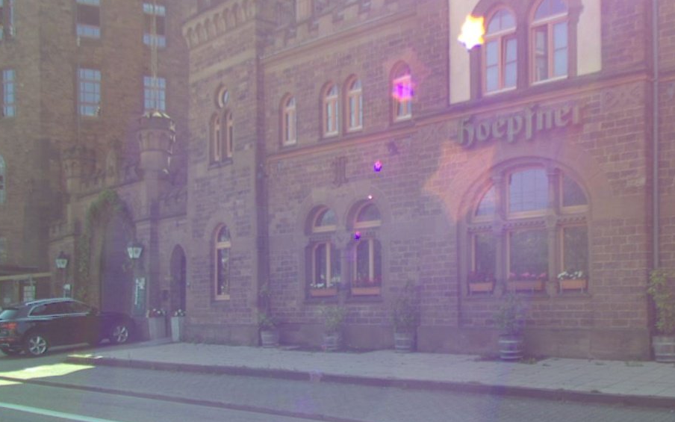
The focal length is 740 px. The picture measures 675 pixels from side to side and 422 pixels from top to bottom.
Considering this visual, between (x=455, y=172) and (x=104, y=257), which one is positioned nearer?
(x=455, y=172)

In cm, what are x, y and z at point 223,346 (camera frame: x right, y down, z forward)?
(-323, 374, 2076)

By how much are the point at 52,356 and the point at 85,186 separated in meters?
9.90

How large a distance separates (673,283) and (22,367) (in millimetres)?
15604

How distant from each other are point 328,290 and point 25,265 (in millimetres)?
19157

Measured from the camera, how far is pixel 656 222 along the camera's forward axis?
13.9m

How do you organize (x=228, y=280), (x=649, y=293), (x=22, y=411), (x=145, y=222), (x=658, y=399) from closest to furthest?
(x=658, y=399), (x=22, y=411), (x=649, y=293), (x=228, y=280), (x=145, y=222)

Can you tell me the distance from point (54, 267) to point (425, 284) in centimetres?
2096

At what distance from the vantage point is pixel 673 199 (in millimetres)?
13844

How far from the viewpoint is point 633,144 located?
14008 millimetres

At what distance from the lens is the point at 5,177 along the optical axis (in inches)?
1343

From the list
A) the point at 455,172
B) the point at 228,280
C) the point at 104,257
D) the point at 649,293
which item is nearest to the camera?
the point at 649,293

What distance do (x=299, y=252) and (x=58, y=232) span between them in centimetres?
1622

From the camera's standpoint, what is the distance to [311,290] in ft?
64.3

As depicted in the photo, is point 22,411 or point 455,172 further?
point 455,172

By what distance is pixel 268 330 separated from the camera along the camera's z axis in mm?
19749

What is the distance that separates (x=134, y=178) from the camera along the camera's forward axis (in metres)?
27.0

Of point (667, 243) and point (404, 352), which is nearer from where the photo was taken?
point (667, 243)

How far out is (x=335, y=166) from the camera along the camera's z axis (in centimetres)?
1931

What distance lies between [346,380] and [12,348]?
41.5 ft

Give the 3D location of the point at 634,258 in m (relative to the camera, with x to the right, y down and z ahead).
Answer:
(5.46, 0.87, 13.79)

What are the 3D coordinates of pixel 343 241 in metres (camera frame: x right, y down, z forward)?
(0.15, 0.77, 18.96)

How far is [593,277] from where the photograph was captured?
14271mm
